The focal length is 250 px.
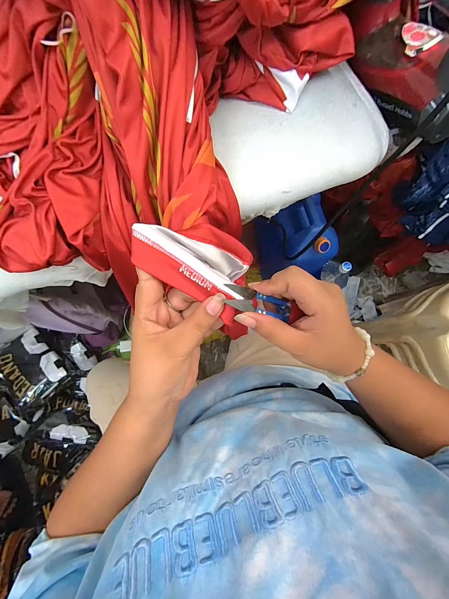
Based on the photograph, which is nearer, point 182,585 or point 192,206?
point 182,585

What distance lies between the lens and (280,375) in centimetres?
40.2

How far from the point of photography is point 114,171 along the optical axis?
0.953 ft

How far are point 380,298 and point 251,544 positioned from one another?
1070 mm

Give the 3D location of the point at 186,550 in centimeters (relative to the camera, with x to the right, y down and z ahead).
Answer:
(-2.6, 17.0, 16.8)

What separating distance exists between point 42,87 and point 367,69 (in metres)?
0.470

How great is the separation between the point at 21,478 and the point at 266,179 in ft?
4.216

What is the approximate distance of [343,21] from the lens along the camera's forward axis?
1.026ft

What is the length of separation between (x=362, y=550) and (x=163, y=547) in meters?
0.128

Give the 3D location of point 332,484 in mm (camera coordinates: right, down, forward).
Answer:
(75, 129, 174)

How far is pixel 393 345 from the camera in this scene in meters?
0.644

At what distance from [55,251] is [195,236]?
157 mm

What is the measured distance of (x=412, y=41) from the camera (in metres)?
0.335

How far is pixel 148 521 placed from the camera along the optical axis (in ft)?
0.614

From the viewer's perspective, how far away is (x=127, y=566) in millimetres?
169

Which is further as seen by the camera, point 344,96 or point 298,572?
point 344,96

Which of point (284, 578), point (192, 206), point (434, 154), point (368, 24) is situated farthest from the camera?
point (434, 154)

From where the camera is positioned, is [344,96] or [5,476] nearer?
[344,96]

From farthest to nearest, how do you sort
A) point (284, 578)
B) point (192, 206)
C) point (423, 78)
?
point (423, 78), point (192, 206), point (284, 578)

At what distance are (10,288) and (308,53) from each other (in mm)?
503

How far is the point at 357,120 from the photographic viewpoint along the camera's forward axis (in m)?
0.351

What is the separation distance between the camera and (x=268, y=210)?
0.380 meters

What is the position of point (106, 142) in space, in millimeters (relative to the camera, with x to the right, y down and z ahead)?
(-136, -180, 287)
